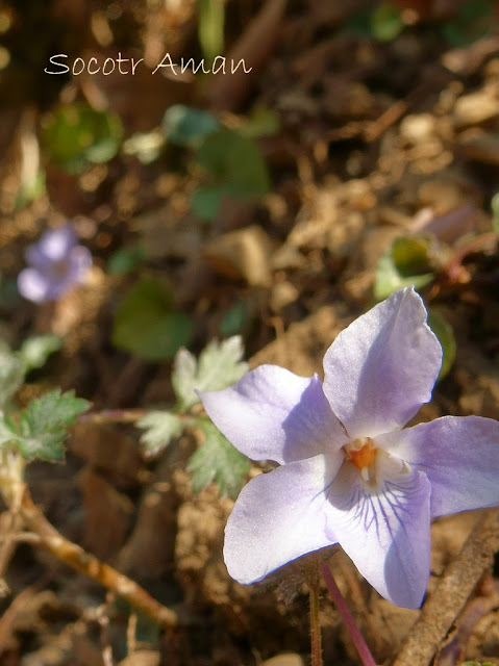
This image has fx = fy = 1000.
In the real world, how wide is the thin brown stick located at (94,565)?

0.2 centimeters.

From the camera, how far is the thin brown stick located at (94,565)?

11.2 centimeters.

